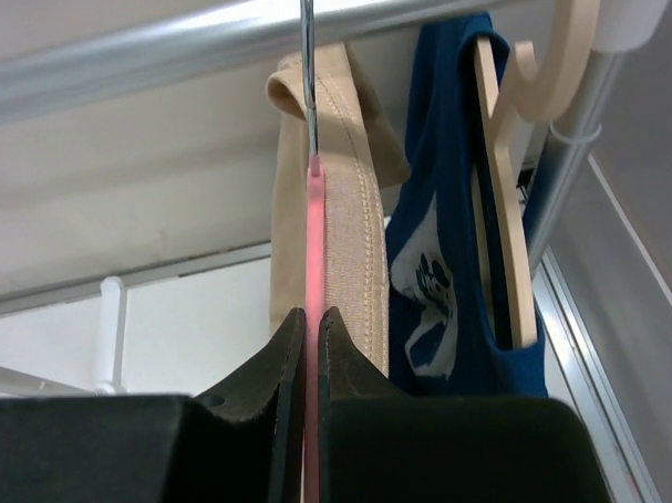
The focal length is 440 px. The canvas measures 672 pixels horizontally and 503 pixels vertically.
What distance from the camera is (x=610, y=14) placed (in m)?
0.141

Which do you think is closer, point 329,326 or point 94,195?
point 329,326

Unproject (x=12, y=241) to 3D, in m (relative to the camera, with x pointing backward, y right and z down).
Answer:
(-0.594, -0.446, -0.014)

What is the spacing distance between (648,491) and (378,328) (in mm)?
524

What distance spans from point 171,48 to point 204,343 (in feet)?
1.758

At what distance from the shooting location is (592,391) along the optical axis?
1.743 ft

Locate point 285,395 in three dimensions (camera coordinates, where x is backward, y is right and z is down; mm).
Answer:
(-76, -9, 25)

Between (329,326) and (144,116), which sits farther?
(144,116)

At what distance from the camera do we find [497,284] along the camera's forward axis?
0.232 metres

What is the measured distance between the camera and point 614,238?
47.5cm

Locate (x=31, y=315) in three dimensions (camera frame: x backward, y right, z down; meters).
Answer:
(-0.676, -0.480, 0.101)

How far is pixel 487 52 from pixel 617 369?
449 mm

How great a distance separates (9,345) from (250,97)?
1.797ft

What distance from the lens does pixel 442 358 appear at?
40.5cm

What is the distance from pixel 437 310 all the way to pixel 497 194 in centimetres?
28.8

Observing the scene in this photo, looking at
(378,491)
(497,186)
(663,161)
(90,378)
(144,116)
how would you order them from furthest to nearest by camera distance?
(90,378) → (144,116) → (663,161) → (497,186) → (378,491)

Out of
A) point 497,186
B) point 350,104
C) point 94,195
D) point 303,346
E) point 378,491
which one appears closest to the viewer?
point 378,491

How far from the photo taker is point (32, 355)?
643mm

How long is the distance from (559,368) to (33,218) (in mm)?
703

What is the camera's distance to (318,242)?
0.138 meters

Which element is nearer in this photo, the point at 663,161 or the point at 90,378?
the point at 663,161

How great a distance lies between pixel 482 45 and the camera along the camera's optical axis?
0.801ft

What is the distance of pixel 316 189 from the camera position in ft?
0.473
